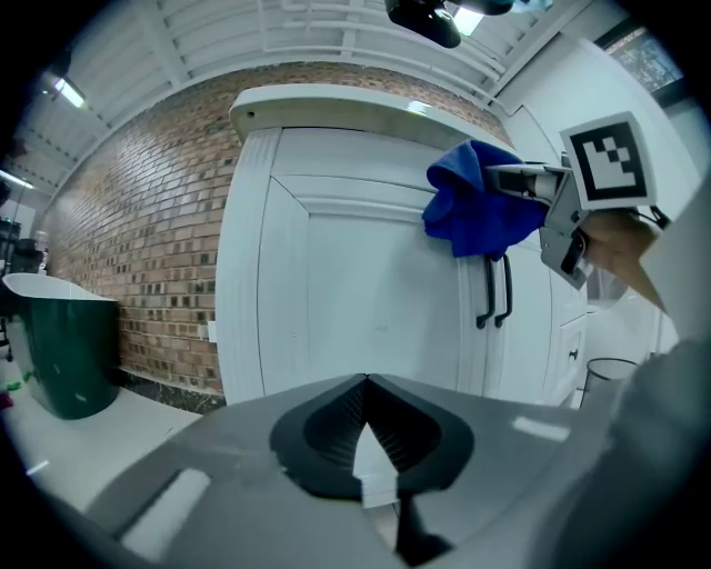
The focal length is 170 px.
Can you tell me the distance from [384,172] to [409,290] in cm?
15.1

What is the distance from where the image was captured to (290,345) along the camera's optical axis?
6.11 inches

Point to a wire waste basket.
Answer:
(606, 378)

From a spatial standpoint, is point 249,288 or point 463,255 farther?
point 463,255

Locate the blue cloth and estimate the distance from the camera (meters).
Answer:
[472,211], 0.166 meters

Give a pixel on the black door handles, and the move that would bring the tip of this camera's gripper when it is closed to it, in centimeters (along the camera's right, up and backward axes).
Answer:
[491,292], offset (15.9, 5.0, -7.4)

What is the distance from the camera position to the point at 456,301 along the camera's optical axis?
197mm

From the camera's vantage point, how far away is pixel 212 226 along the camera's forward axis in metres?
0.549

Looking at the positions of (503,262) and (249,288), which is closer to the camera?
(249,288)

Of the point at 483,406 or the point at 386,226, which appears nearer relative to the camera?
the point at 483,406

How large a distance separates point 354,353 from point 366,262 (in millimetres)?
98

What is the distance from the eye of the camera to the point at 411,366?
0.181 meters

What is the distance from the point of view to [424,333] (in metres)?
0.186

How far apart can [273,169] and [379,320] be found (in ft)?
0.704

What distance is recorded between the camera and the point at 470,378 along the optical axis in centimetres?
19.3

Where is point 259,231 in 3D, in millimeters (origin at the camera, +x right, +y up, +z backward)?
(-106, 61, -154)

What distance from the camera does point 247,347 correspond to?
0.476 ft

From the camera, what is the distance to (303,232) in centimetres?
16.5

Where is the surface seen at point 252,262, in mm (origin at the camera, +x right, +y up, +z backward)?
(-109, 27, -151)
